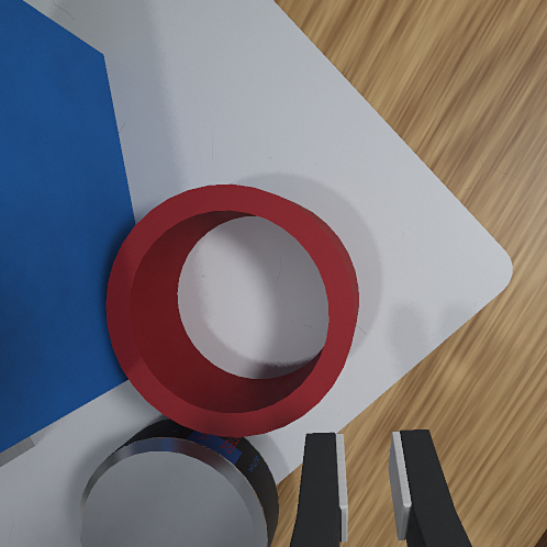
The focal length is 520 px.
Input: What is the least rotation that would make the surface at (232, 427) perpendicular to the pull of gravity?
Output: 0°
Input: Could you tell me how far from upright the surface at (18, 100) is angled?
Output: 0°
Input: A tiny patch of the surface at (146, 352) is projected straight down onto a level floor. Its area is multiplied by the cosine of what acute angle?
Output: 89°
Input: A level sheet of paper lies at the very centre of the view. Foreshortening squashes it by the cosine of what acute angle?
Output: 12°
